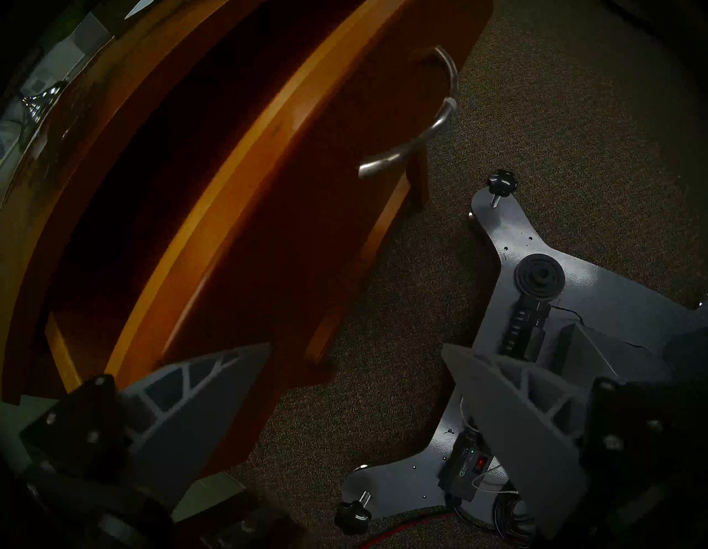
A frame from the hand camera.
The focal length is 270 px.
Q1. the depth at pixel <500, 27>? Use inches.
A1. About 34.9in from the camera.

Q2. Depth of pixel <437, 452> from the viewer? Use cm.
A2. Maybe 45.7cm.

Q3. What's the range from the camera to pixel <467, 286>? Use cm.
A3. Its depth is about 62.8cm.

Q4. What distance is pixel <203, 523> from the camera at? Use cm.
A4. Close to 41.7cm.

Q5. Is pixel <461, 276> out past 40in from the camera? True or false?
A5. false

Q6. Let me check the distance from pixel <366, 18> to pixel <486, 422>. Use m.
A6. Around 0.176m.

